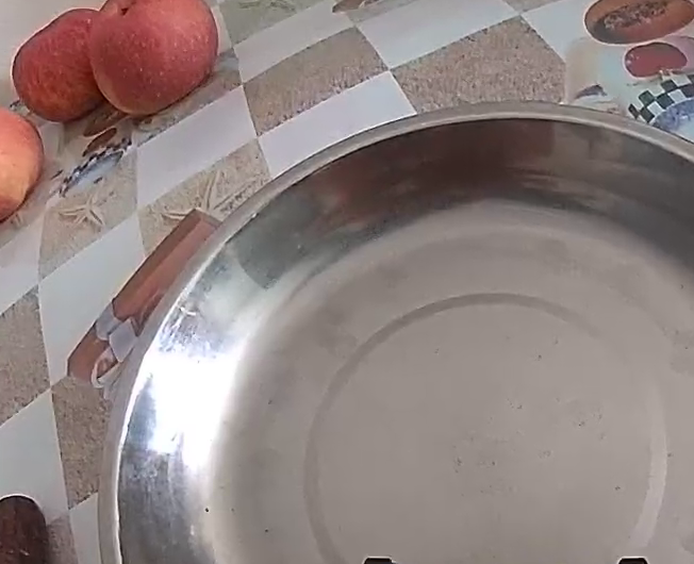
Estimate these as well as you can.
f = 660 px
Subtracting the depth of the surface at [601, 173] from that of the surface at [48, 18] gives 0.245 m.
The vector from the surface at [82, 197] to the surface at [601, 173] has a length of 0.268 m.
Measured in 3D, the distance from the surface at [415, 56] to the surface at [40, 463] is 0.244 m.
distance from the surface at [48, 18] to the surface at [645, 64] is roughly 0.432 m
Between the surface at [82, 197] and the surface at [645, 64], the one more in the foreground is the surface at [645, 64].
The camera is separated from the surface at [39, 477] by 0.256 m.
